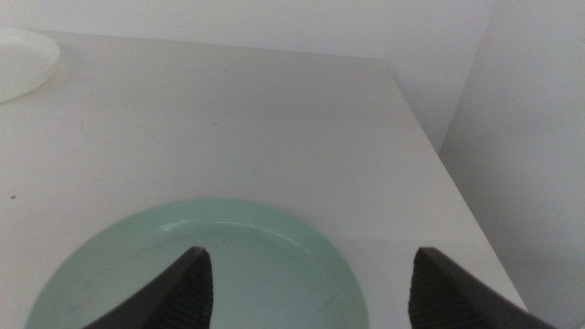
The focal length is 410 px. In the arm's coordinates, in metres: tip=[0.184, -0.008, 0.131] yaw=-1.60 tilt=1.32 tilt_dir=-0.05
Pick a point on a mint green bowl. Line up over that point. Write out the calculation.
Mint green bowl: pixel (137, 273)
Where the gripper would land: below the image
Error right in the image ≈ -0.094 m
Error up in the image ≈ 0.095 m
Image right, in the arm's axes = (cos(yaw), sin(yaw)) = (cos(-1.60), sin(-1.60)) = (-0.029, -1.000)
Image up, in the arm's axes = (-sin(yaw), cos(yaw)) = (1.000, -0.029)
Move = error right × image right + error up × image up = -0.094 × (-0.029, -1.000) + 0.095 × (1.000, -0.029) = (0.098, 0.091) m
Target = tip + move = (0.184, -0.008) + (0.098, 0.091) = (0.282, 0.083) m
Distance to move = √(0.098² + 0.091²) = 0.134 m
Already lined up (within 0.02 m)? 0.134 ≥ 0.02, so no
